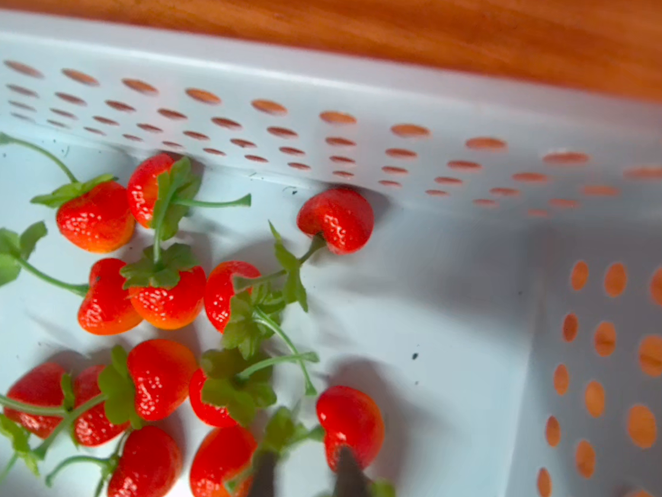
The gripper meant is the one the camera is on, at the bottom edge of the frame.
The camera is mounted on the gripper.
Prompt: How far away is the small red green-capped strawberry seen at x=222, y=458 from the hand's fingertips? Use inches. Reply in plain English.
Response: It measures 2 in.

